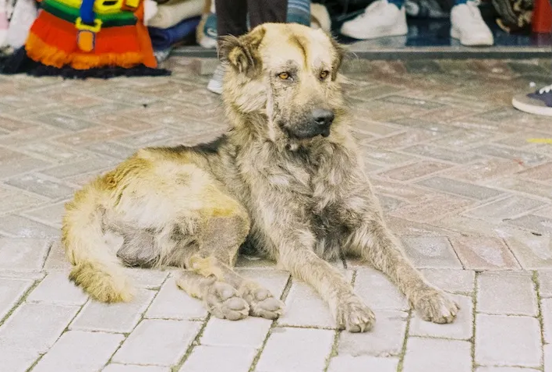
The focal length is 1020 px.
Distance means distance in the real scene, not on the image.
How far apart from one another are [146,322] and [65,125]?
2.46 m

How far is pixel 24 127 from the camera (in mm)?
5240

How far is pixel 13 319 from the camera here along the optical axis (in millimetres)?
3046

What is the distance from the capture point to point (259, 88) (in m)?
3.48

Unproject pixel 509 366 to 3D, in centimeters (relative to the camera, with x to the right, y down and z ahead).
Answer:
(62, 48, 278)

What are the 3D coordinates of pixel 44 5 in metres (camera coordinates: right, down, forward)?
(-1.44, -1.13, 6.31)

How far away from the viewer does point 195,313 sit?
122 inches

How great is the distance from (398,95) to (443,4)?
207 centimetres

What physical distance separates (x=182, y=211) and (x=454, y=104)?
109 inches

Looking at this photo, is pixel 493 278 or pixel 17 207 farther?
pixel 17 207

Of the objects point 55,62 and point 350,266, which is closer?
point 350,266

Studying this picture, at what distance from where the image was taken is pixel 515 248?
12.0ft

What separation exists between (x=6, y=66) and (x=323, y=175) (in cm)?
358

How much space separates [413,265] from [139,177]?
958 millimetres

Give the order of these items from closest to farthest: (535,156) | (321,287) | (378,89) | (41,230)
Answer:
1. (321,287)
2. (41,230)
3. (535,156)
4. (378,89)

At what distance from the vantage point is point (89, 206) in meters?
3.41

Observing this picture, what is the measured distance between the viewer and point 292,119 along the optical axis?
3.39 meters

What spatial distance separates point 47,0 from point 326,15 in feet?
6.23

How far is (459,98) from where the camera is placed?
5.89 metres

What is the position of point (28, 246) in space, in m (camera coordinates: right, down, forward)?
(-0.88, 0.21, 3.63)

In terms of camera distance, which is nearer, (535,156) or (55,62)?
(535,156)

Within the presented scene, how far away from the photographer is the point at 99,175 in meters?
4.51

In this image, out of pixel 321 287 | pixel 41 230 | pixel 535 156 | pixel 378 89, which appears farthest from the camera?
pixel 378 89
